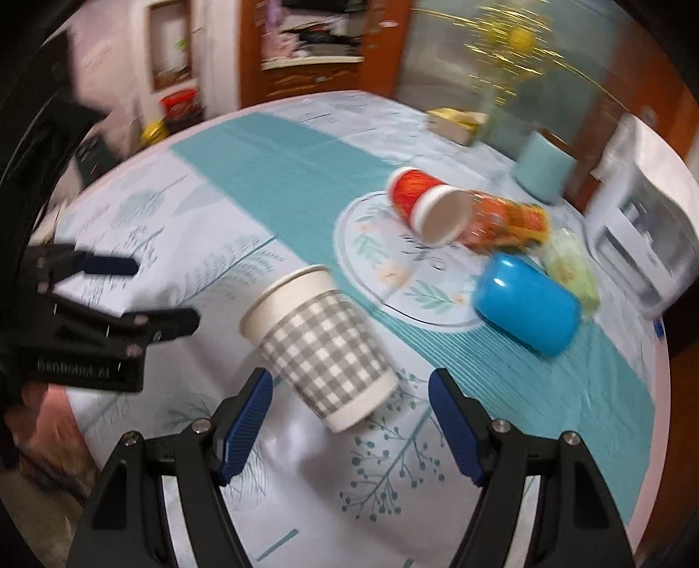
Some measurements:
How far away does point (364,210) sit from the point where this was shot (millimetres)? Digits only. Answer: 291
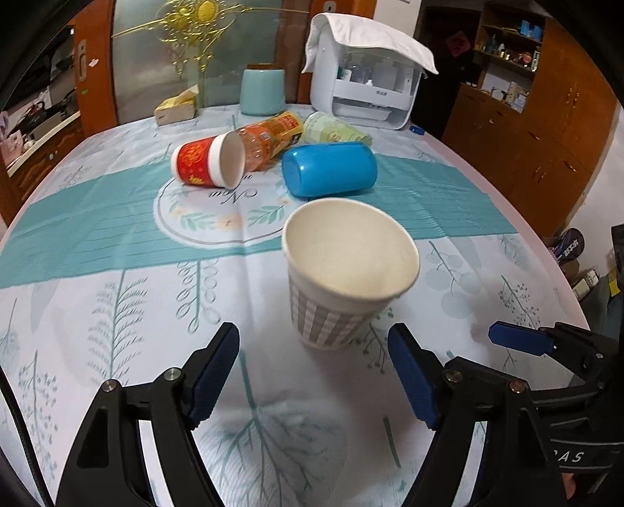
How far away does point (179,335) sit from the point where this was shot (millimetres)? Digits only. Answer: 152
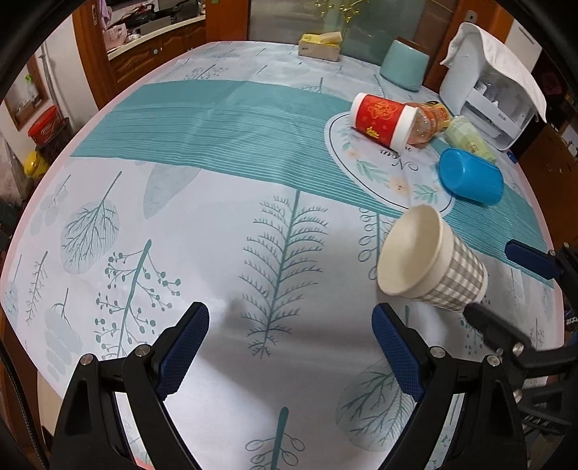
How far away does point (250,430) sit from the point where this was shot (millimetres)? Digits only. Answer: 113
